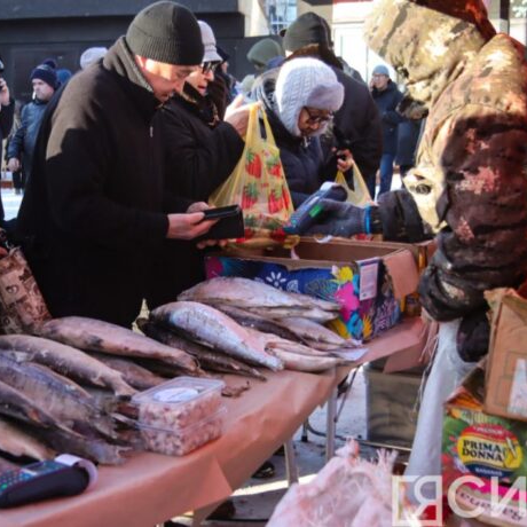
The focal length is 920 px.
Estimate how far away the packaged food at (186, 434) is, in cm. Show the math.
Opposite edges: (139, 437), (222, 426)
Actual size ~ 21.1 cm
Size in the image = sqrt((222 - 139)**2 + (437 - 426)**2) = 84 px
Depth = focal length * actual size / size in the image = 920 * 21.1 / 84 = 231.1 cm
